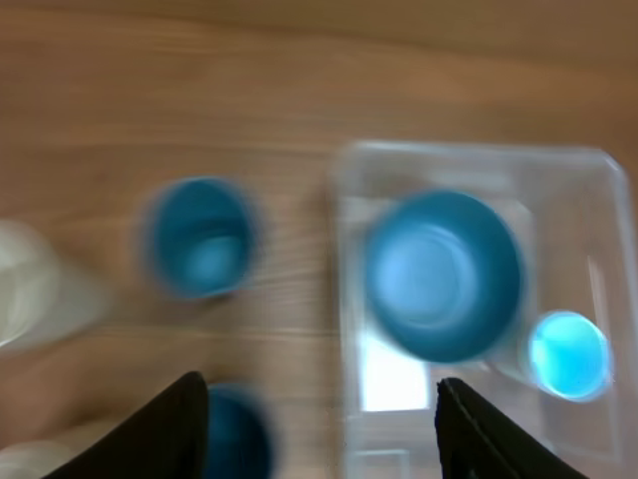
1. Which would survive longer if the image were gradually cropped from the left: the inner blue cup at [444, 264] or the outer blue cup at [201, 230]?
The inner blue cup.
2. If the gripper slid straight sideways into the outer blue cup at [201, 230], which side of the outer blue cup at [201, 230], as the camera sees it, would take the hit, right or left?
Right.
